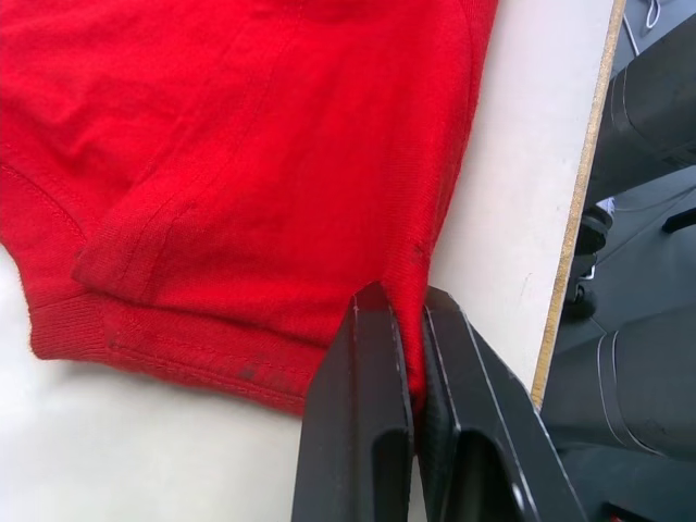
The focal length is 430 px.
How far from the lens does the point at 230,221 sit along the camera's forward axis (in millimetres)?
109

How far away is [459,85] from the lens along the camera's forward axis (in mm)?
106

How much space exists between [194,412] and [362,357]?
6.2 centimetres

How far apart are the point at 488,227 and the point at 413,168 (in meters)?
0.033

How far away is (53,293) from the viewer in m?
0.108

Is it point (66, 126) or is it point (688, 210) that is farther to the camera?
point (688, 210)

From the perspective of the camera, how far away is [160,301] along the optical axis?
10.2 cm

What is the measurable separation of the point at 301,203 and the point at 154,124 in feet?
0.187

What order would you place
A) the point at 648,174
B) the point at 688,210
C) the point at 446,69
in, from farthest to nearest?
the point at 688,210 → the point at 648,174 → the point at 446,69

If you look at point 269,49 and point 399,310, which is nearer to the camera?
point 399,310

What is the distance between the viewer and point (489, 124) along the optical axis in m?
0.128

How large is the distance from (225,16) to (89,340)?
0.117 meters

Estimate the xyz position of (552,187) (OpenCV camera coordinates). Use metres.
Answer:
(0.057, -0.021, 0.118)

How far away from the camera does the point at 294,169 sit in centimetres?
12.1

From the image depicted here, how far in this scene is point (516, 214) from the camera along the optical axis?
11.6 cm

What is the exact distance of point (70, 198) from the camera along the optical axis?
0.124 m

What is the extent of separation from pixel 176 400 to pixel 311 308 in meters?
0.042

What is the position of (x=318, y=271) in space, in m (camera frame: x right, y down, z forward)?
(-0.007, 0.003, 0.107)

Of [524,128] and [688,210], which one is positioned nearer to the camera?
[524,128]

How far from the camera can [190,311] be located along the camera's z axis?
0.338 ft

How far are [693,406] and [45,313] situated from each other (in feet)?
1.043

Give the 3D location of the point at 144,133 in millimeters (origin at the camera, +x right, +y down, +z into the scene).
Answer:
(-63, -40, 131)

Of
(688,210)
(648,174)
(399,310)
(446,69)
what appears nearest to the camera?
(399,310)
